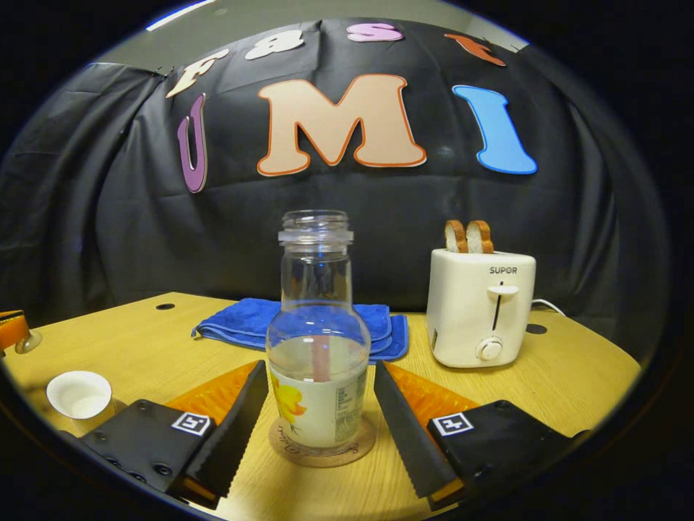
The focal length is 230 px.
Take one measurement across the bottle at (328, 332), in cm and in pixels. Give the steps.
Actual size ≈ 5.4 cm
Edge pixels: (267, 334), (368, 332)
Size in the image = √((368 − 267)² + (334 − 332)²) = 101 px
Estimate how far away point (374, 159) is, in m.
0.417
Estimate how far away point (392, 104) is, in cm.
37.2
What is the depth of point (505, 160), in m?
0.333
